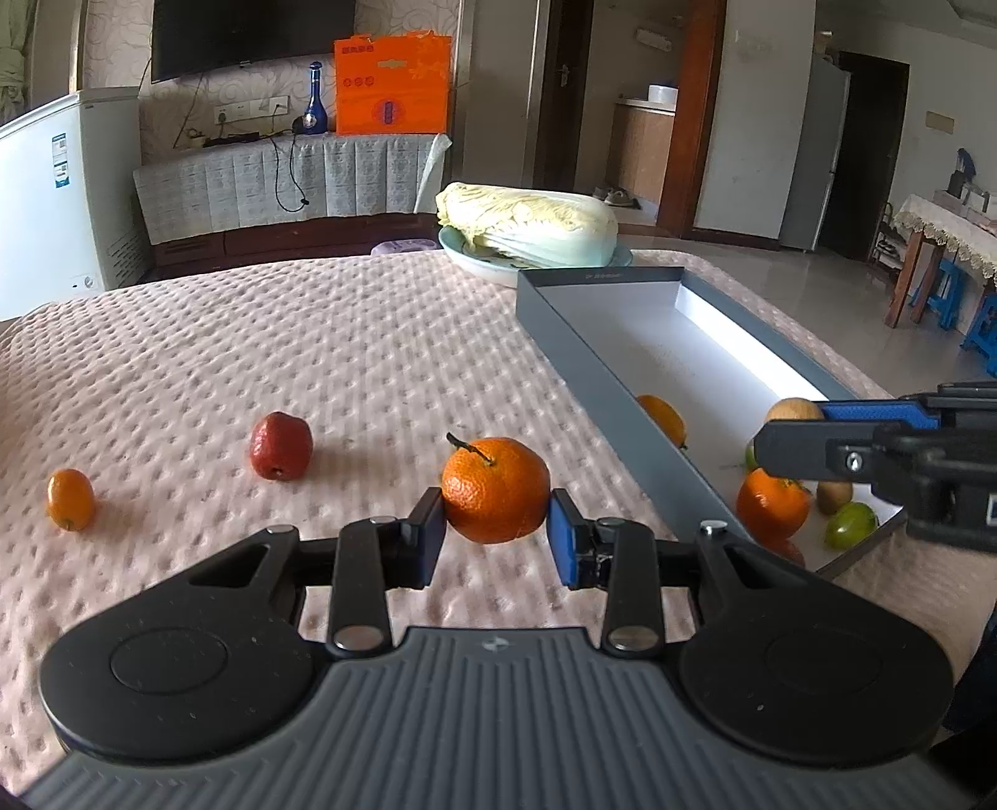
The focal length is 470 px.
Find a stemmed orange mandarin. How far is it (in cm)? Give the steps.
Location: (496, 490)
Edges: (492, 544), (498, 437)
Apparent span = sqrt((498 - 492)^2 + (544 - 437)^2) = 107 px
Real span: about 3.5 cm
Distance from the camera = focal length * real span / apparent span = 470 * 3.5 / 107 = 15.4 cm
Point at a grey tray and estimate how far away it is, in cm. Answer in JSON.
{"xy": [599, 399], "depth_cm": 26.6}
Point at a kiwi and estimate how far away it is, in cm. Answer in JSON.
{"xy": [835, 497], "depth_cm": 20.6}
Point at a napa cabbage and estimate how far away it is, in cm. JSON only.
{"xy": [530, 223], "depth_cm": 43.3}
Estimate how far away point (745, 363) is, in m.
0.35
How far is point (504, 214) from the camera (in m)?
0.44
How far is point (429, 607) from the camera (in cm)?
17.3
